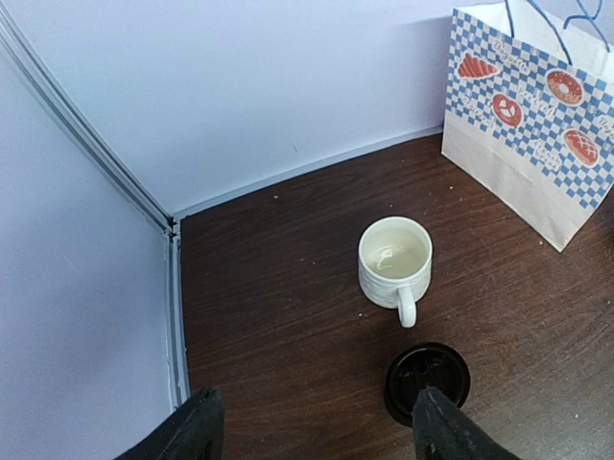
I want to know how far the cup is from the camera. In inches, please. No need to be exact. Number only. 18
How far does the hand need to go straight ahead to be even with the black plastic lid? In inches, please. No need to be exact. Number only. 7
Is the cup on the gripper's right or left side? right
